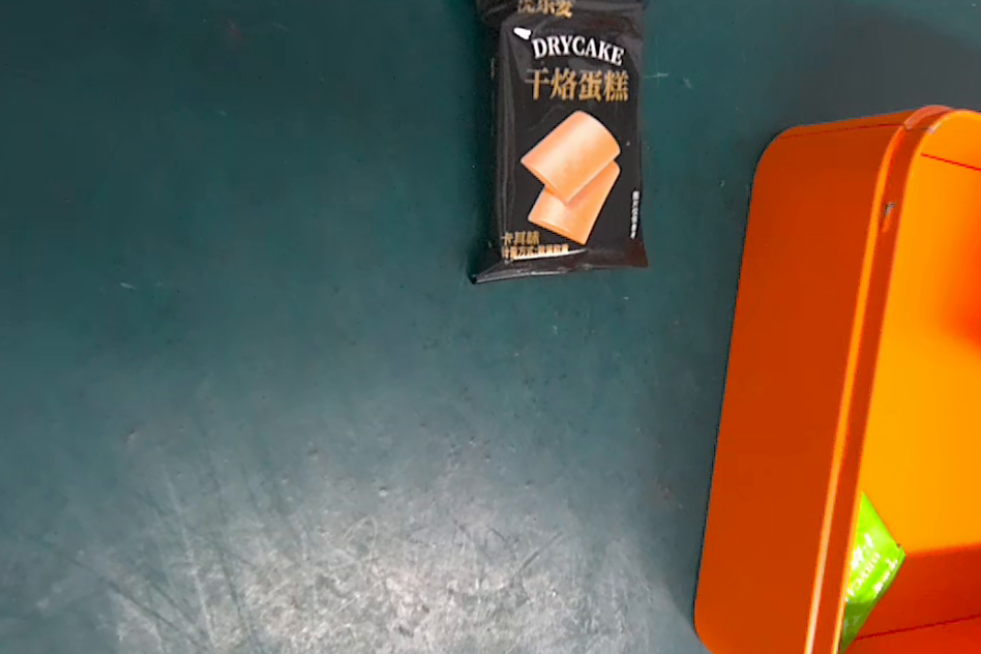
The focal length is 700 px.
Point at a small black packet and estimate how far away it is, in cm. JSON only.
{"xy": [562, 27], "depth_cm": 17.9}
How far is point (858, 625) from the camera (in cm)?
28.1
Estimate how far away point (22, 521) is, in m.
0.16
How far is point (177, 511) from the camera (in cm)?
17.1
